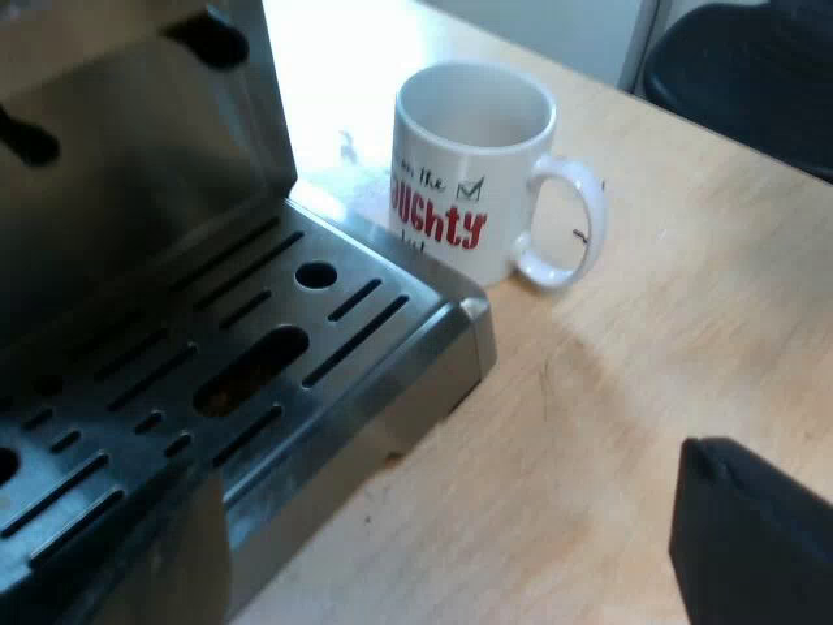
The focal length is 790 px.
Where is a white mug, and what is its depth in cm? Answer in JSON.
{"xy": [449, 195], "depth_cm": 38.2}
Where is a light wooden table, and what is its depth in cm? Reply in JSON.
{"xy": [664, 339], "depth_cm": 42.3}
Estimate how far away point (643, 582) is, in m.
0.33
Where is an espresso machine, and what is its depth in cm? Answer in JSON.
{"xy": [260, 360], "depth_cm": 32.4}
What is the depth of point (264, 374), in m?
0.32
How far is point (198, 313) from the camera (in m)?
0.33
